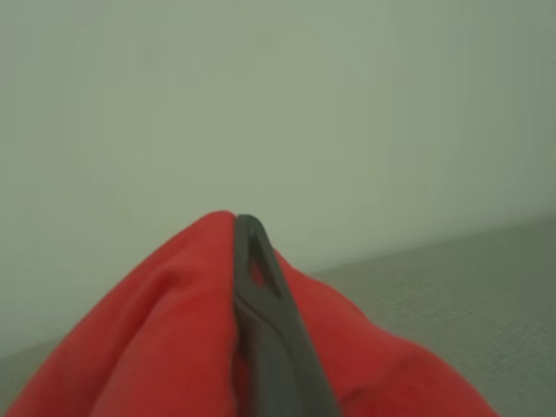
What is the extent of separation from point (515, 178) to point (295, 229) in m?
0.312

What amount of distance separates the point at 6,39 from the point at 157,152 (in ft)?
0.454

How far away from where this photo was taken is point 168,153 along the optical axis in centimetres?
39.5

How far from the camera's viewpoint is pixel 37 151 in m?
0.346

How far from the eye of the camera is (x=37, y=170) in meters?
0.353

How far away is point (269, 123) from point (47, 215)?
0.697 ft

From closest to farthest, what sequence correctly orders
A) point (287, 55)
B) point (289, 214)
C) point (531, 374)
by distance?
point (531, 374), point (287, 55), point (289, 214)

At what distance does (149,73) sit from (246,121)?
3.80 inches

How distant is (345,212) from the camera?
509mm

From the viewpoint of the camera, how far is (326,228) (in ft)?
1.665

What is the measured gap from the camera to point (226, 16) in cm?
36.7

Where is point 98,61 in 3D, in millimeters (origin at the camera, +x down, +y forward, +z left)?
(-113, 339, 137)

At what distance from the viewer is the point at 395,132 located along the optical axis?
19.40 inches

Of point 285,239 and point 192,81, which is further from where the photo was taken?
point 285,239

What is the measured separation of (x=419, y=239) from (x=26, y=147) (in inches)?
17.35

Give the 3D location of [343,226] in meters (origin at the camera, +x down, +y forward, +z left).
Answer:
(0.020, 0.516, -0.074)

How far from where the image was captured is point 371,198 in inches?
20.29

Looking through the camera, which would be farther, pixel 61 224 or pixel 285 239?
pixel 285 239

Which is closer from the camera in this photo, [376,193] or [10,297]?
[10,297]

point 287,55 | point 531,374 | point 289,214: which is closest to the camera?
point 531,374

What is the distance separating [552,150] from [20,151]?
615 mm

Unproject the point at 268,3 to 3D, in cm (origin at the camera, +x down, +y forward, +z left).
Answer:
(-17.1, 37.9, 0.8)

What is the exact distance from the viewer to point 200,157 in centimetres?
41.0
